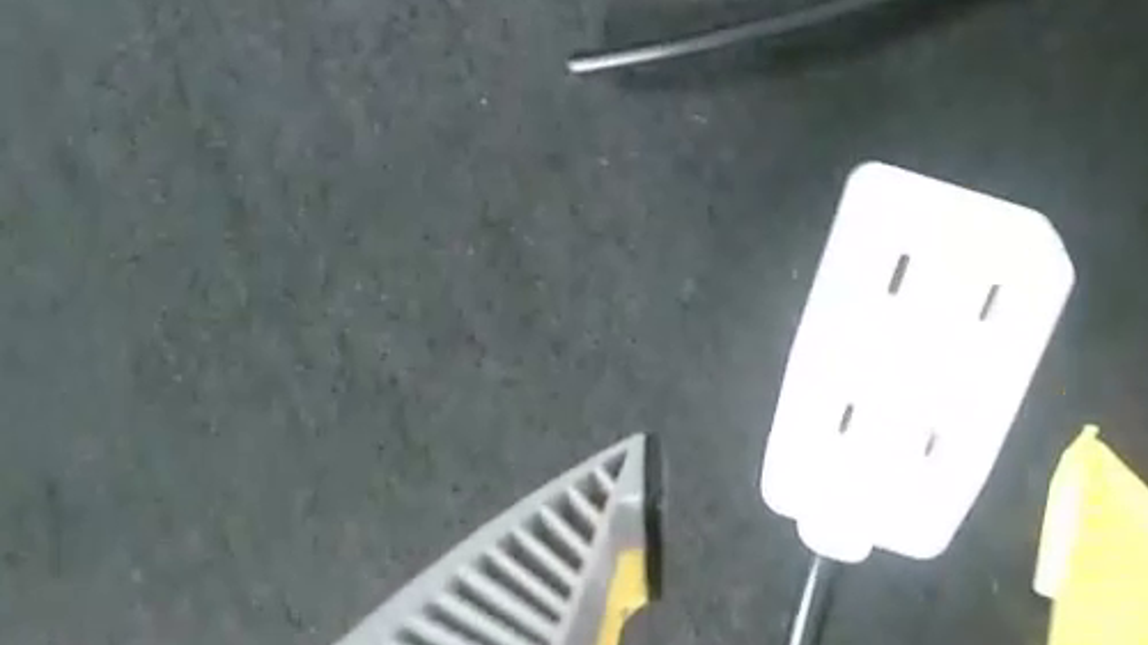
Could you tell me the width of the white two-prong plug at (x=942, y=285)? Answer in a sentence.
Measured across, the white two-prong plug at (x=942, y=285) comes to 0.035 metres.

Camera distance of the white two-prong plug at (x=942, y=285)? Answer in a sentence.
Seen from the camera, the white two-prong plug at (x=942, y=285) lies at a depth of 0.152 metres.

